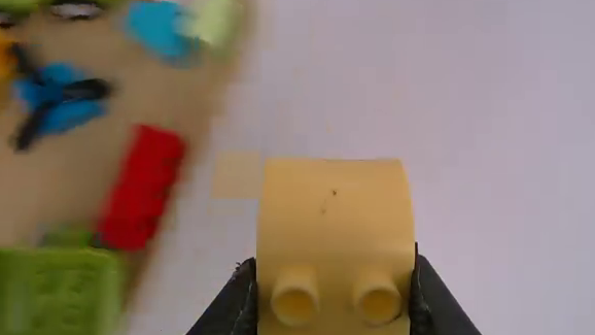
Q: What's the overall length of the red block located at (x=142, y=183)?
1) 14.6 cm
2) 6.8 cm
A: 2) 6.8 cm
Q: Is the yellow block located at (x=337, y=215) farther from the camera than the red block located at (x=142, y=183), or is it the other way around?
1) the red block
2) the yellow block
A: 1) the red block
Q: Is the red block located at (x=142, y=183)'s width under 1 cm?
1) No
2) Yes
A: 1) No
